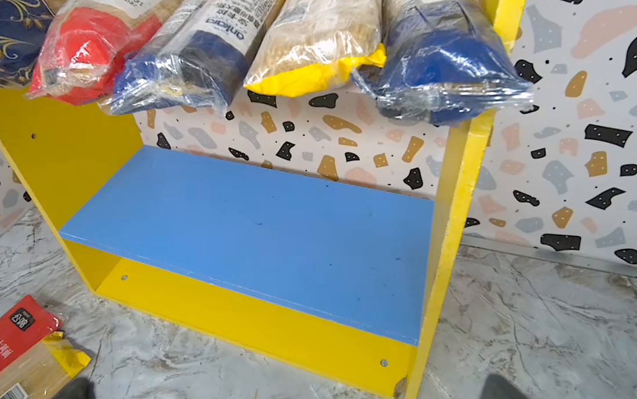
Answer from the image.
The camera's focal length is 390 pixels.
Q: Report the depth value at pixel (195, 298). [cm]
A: 60
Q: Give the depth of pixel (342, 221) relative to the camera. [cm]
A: 53
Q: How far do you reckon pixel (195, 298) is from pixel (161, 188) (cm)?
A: 17
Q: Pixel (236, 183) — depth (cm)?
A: 58
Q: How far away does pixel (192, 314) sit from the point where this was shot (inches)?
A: 23
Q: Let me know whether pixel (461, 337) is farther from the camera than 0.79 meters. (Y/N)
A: N
